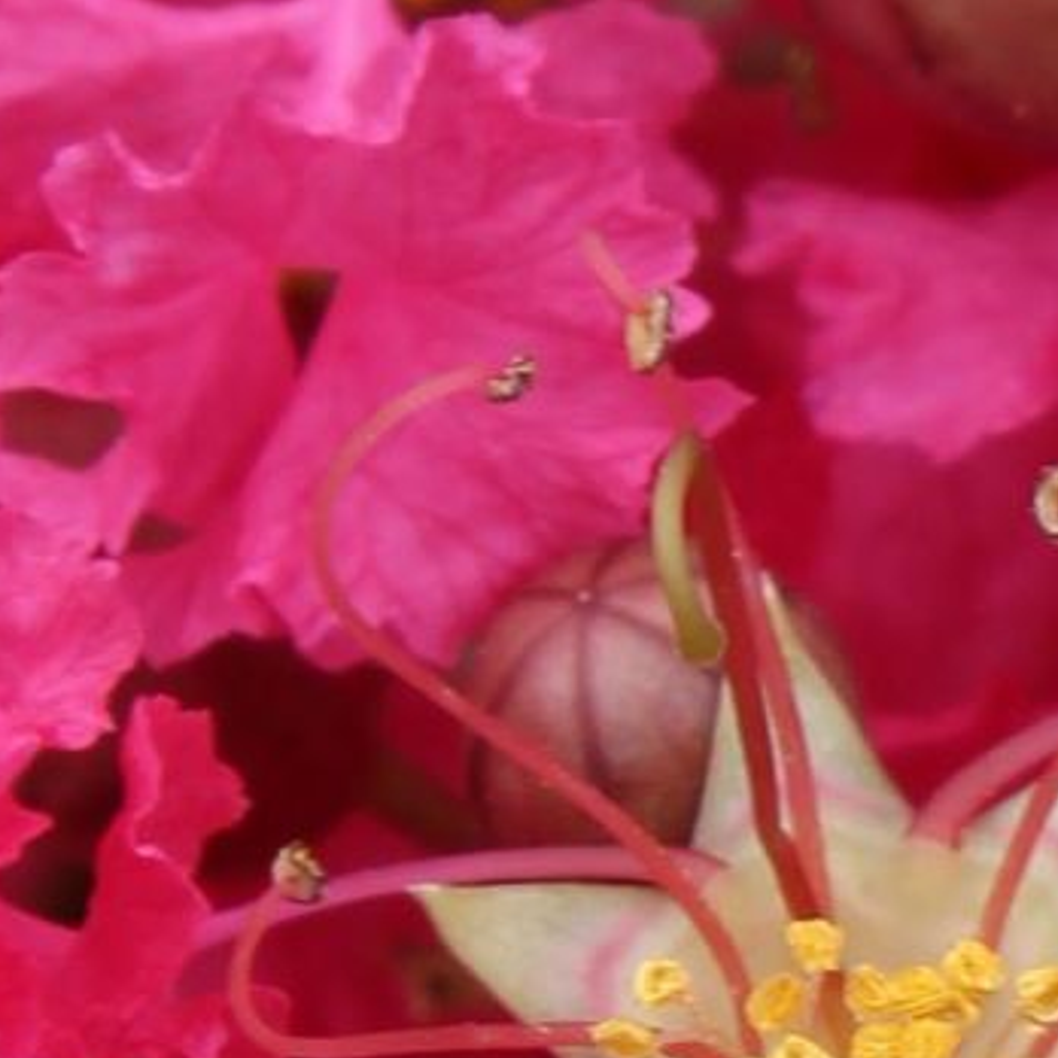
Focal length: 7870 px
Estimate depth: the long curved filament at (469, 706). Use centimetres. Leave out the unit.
14.4
